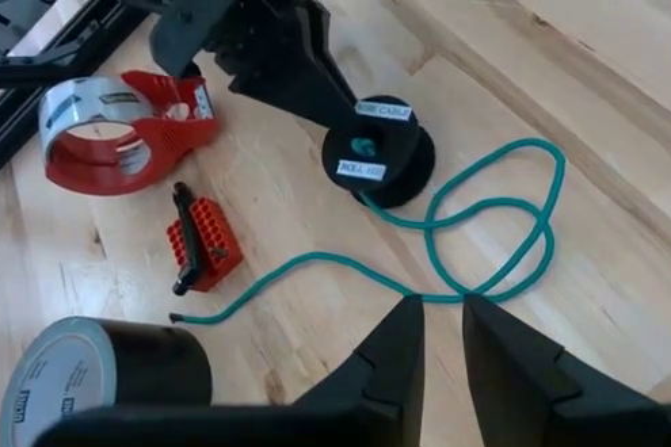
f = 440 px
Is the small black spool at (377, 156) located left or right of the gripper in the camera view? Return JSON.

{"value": "left"}

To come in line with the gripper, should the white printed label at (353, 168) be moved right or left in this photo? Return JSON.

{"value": "right"}

